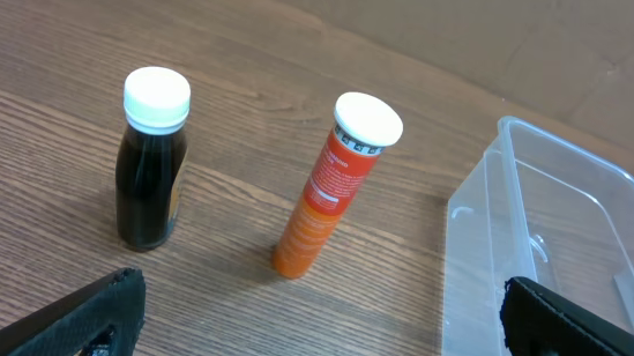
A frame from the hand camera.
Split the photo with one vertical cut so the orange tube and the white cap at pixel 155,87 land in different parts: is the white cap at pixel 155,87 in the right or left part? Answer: left
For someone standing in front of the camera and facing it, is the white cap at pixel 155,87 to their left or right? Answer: right
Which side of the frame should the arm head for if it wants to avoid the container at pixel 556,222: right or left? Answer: left
